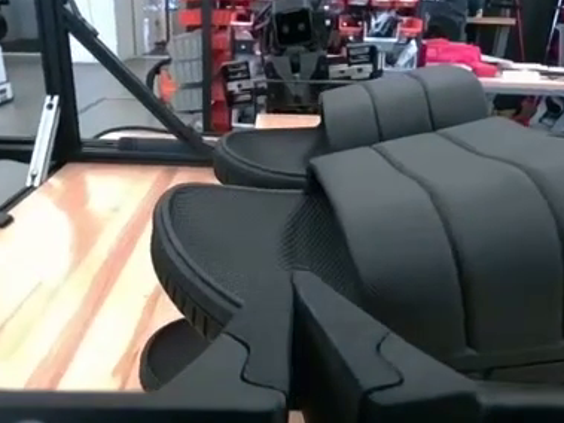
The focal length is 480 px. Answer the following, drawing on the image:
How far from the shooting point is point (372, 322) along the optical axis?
0.08 metres

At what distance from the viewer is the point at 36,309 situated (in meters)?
0.40

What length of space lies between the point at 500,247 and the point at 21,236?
1.674ft

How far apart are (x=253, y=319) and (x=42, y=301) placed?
39.3 cm

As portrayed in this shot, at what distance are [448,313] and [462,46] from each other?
2312 millimetres

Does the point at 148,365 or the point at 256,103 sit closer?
the point at 148,365

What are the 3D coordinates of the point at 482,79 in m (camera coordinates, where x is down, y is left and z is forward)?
(-0.553, -0.835, 2.083)

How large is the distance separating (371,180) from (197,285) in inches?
2.55

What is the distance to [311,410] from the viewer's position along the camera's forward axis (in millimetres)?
85

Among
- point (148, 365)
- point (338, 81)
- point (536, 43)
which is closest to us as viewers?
point (148, 365)

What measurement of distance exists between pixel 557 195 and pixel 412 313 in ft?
0.17

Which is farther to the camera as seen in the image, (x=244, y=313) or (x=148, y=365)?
(x=148, y=365)

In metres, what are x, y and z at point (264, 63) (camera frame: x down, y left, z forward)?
(-0.172, 0.022, 0.559)

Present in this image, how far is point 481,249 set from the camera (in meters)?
0.14

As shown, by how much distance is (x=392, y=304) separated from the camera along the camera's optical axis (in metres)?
0.13

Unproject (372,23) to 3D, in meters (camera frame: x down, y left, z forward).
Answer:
(-0.779, -0.370, 2.017)

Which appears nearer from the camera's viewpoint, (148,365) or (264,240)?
(264,240)

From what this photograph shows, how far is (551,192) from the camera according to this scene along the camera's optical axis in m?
0.14

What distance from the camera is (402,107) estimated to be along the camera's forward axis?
247mm

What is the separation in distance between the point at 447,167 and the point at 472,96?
0.11 meters

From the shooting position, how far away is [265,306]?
0.275 feet

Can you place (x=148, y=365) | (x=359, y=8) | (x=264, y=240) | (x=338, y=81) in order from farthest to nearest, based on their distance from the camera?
(x=359, y=8) → (x=338, y=81) → (x=148, y=365) → (x=264, y=240)

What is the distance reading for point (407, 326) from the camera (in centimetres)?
13.5
